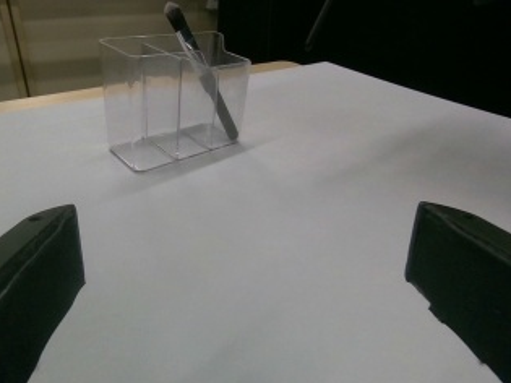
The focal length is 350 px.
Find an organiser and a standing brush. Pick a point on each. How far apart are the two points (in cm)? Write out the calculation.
Organiser: pixel (176, 98), depth: about 29.4 cm
Standing brush: pixel (201, 67), depth: about 29.5 cm
Gap across the image: about 3.4 cm
Depth gap = 29.5 - 29.4 = 0.1 cm
Straight-line distance = sqrt(gap across the image^2 + depth gap^2) = sqrt(3.4^2 + 0.1^2) = 3.4 cm
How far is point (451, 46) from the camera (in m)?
0.93
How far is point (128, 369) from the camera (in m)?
0.17
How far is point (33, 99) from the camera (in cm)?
48.8
